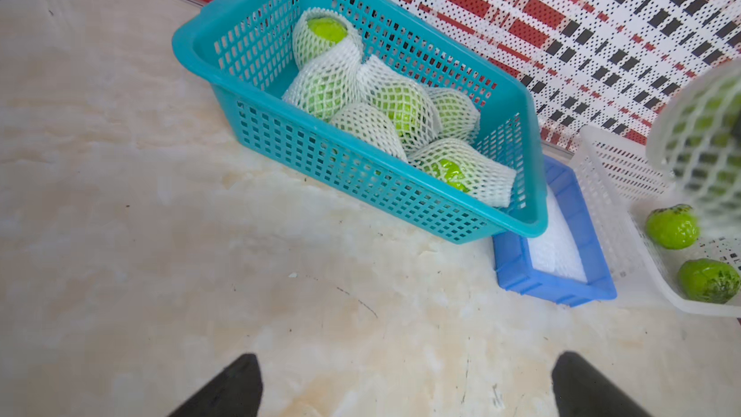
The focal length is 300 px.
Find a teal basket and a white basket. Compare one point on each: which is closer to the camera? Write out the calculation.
Teal basket: pixel (232, 45), depth ≈ 28.0 cm
White basket: pixel (640, 268), depth ≈ 34.4 cm
Compare the depths: 28.0 < 34.4
Closer to the camera: teal basket
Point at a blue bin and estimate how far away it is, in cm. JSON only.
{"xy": [562, 290], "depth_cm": 33.3}
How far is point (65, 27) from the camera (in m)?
0.306
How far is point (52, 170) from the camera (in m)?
0.240
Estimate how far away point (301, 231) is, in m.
0.299
